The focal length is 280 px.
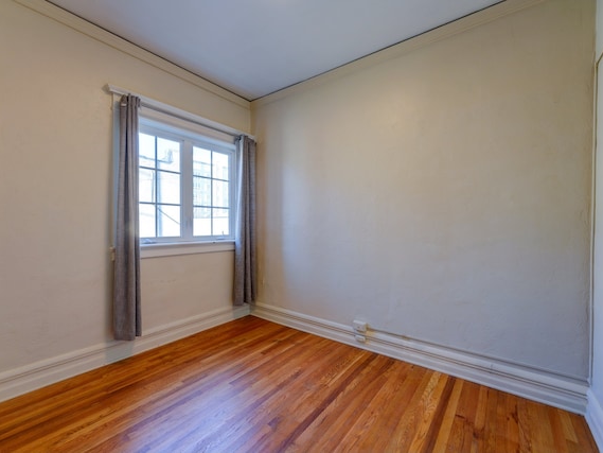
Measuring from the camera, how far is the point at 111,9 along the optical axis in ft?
6.23

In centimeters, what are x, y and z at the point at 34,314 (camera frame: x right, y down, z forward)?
(-180, 59, 179)

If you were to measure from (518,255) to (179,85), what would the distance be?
10.2ft

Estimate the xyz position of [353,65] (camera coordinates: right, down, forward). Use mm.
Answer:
(468, -1482, 2610)

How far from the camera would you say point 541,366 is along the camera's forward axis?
6.16 feet

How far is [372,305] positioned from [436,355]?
1.94 ft

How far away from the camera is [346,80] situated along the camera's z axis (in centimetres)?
268

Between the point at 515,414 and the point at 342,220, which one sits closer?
the point at 515,414

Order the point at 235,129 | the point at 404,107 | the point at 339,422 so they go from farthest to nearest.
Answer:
1. the point at 235,129
2. the point at 404,107
3. the point at 339,422

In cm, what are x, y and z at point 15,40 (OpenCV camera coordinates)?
(-185, -120, 170)

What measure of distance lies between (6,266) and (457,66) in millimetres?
3394

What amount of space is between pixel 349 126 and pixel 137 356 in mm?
2748

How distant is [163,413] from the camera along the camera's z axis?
5.27 feet

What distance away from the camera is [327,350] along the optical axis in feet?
8.21

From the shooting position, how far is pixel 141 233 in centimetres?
242

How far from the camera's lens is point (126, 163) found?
214 centimetres

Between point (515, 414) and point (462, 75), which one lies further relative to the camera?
point (462, 75)

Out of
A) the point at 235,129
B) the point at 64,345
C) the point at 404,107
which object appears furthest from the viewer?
the point at 235,129

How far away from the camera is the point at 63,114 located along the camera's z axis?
6.26 feet

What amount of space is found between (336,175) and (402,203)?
2.22ft

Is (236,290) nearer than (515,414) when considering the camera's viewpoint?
No

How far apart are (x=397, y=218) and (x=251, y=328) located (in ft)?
6.08

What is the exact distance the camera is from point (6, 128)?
65.9 inches
